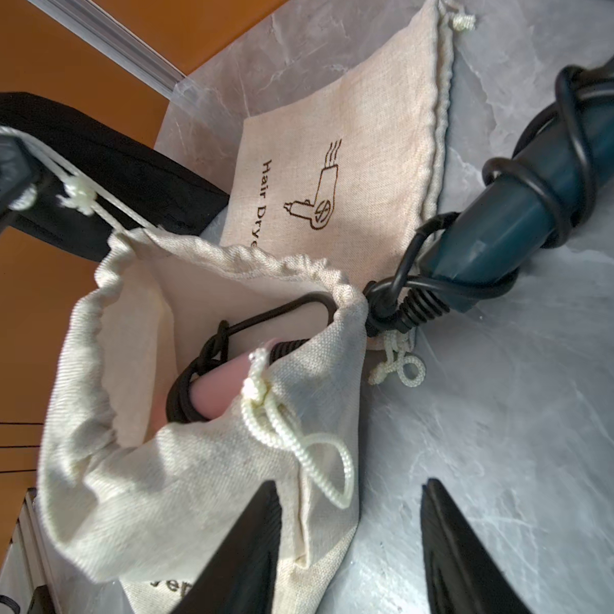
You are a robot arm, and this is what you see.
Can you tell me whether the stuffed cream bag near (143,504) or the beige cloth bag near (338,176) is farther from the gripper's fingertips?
The beige cloth bag

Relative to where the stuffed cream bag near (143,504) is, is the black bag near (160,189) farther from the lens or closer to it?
Farther

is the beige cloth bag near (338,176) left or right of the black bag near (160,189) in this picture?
Right

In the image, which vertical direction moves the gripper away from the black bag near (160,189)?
Down

